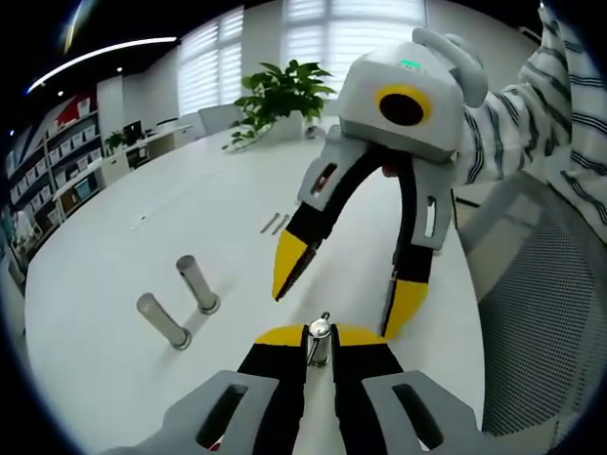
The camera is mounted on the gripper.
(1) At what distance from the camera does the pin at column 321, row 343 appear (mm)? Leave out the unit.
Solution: 120
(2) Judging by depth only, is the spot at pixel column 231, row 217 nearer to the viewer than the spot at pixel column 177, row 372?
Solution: No.
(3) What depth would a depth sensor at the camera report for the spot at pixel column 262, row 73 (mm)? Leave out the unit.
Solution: 651
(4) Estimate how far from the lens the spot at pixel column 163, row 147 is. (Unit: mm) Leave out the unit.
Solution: 2564
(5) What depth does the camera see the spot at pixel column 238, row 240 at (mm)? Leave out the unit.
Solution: 283
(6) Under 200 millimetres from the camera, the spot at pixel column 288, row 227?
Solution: Yes.
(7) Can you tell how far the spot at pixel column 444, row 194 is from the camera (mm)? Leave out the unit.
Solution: 111
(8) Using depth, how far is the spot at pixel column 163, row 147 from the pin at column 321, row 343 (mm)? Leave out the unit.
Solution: 3573
